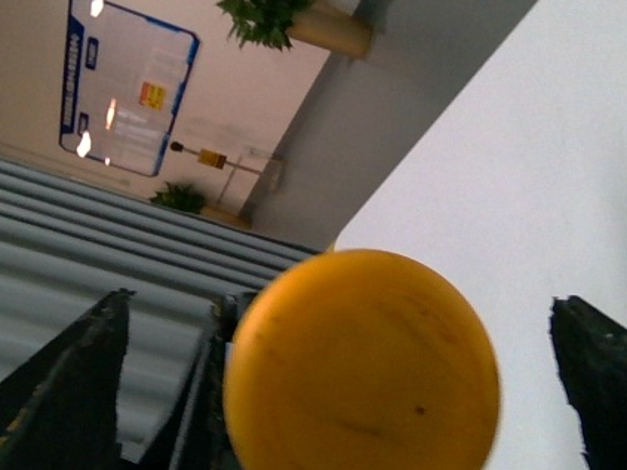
Need depth of the round yellow-orange cap located at column 359, row 384 from the camera. Roughly is fine. Answer in a sentence.
Answer:
The range from the camera to the round yellow-orange cap located at column 359, row 384 is 78 mm.
